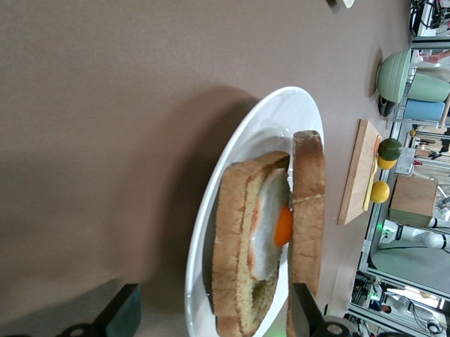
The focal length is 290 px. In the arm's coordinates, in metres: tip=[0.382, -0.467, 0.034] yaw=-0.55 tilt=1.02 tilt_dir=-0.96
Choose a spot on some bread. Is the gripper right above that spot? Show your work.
Bread: at (241, 299)
Going straight down, the gripper lands at: (200, 284)
Gap right in the image ≈ 0.019 m
Gap up in the image ≈ -0.019 m
Image right, in the arm's axes = (cos(yaw), sin(yaw)) = (cos(-0.55), sin(-0.55)) = (0.853, -0.523)
Image up, in the arm's axes = (-sin(yaw), cos(yaw)) = (0.523, 0.853)
Move = gap right * image right + gap up * image up = 0.019 * (0.853, -0.523) + (-0.019) * (0.523, 0.853) = (0.006, -0.026) m
New position = tip + move = (0.382, -0.467) + (0.006, -0.026) = (0.388, -0.493) m
Distance to move = sqrt(0.006^2 + (-0.026)^2) = 0.027 m
Lined up (within 0.02 m)? 0.027 >= 0.02, so no
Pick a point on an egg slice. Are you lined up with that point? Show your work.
Egg slice: at (264, 252)
Going straight down, the gripper lands at: (200, 284)
Gap right in the image ≈ 0.052 m
Gap up in the image ≈ -0.006 m (measured in the arm's xy plane; from this camera angle, the point appears above the landing spot)
Image right, in the arm's axes = (cos(yaw), sin(yaw)) = (cos(-0.55), sin(-0.55)) = (0.853, -0.523)
Image up, in the arm's axes = (-sin(yaw), cos(yaw)) = (0.523, 0.853)
Move = gap right * image right + gap up * image up = 0.052 * (0.853, -0.523) + (-0.006) * (0.523, 0.853) = (0.041, -0.032) m
New position = tip + move = (0.382, -0.467) + (0.041, -0.032) = (0.423, -0.499) m
Distance to move = sqrt(0.041^2 + (-0.032)^2) = 0.052 m
Lined up (within 0.02 m)? 0.052 >= 0.02, so no
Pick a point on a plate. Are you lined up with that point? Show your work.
Plate: at (287, 111)
Going straight down, the gripper lands at: (200, 284)
Gap right in the image ≈ 0.124 m
Gap up in the image ≈ 0.079 m
Image right, in the arm's axes = (cos(yaw), sin(yaw)) = (cos(-0.55), sin(-0.55)) = (0.853, -0.523)
Image up, in the arm's axes = (-sin(yaw), cos(yaw)) = (0.523, 0.853)
Move = gap right * image right + gap up * image up = 0.124 * (0.853, -0.523) + 0.079 * (0.523, 0.853) = (0.147, 0.003) m
New position = tip + move = (0.382, -0.467) + (0.147, 0.003) = (0.529, -0.464) m
Distance to move = sqrt(0.147^2 + 0.003^2) = 0.147 m
Lined up (within 0.02 m)? 0.147 >= 0.02, so no
